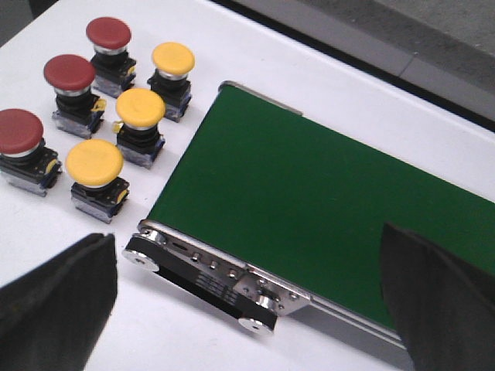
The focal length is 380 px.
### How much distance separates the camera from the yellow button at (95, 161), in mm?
272

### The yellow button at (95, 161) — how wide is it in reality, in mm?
36

